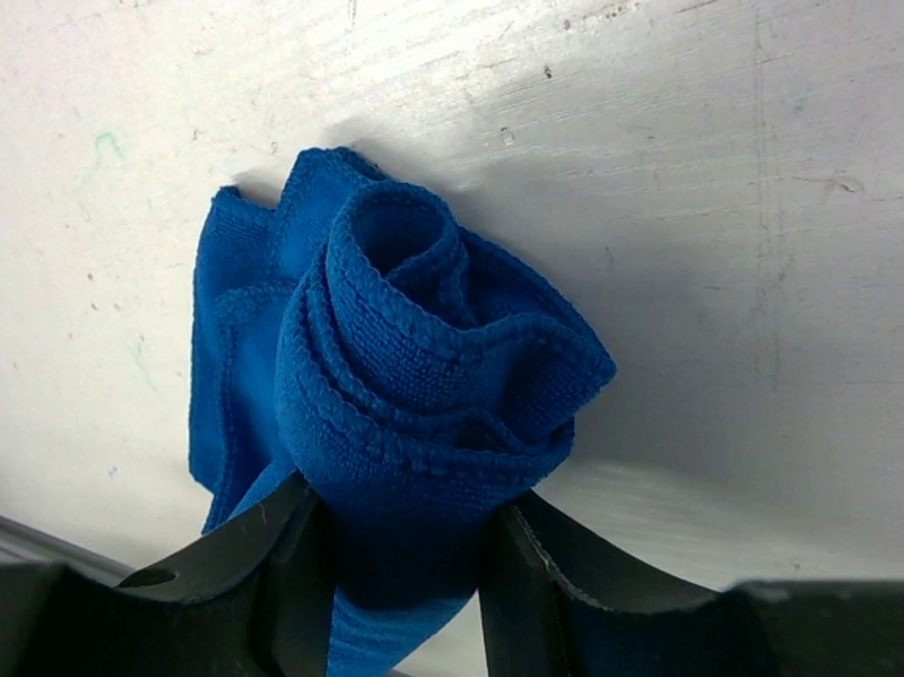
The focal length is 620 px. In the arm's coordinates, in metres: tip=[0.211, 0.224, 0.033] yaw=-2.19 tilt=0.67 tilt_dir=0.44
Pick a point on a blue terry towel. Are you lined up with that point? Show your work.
Blue terry towel: pixel (380, 353)
Going straight down, the gripper lands at: (461, 412)
Error right in the image: about 0.011 m (measured parallel to the ground, though from here the point appears left of the landing spot)
Error up in the image: about 0.045 m
Image right, in the arm's axes = (cos(yaw), sin(yaw)) = (cos(-2.19), sin(-2.19)) = (-0.580, -0.814)
Image up, in the arm's axes = (-sin(yaw), cos(yaw)) = (0.814, -0.580)
Move = error right * image right + error up * image up = 0.011 * (-0.580, -0.814) + 0.045 * (0.814, -0.580) = (0.030, -0.035) m
New position = tip + move = (0.211, 0.224) + (0.030, -0.035) = (0.241, 0.189) m
Distance to move = sqrt(0.030^2 + (-0.035)^2) = 0.046 m
Lined up (within 0.02 m)? 0.046 >= 0.02, so no
